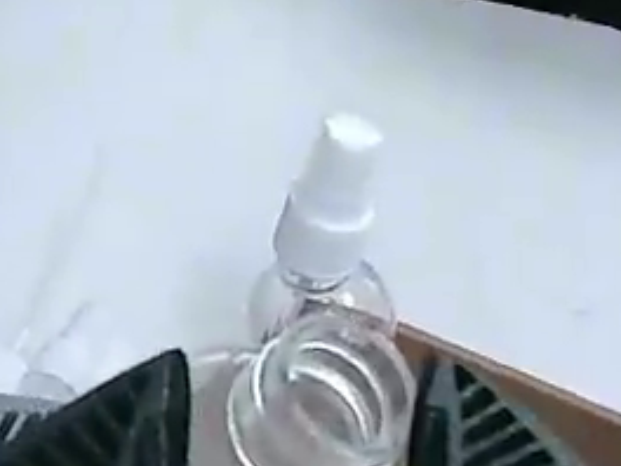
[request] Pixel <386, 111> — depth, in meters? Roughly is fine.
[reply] 0.46m
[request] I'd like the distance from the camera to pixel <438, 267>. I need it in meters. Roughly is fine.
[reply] 0.40m
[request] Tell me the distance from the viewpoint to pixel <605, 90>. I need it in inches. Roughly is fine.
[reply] 18in
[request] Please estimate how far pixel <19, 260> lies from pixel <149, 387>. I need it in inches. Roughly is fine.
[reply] 12in
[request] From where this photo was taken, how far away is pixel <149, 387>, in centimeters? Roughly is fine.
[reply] 12cm
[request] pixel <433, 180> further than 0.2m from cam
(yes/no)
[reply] yes
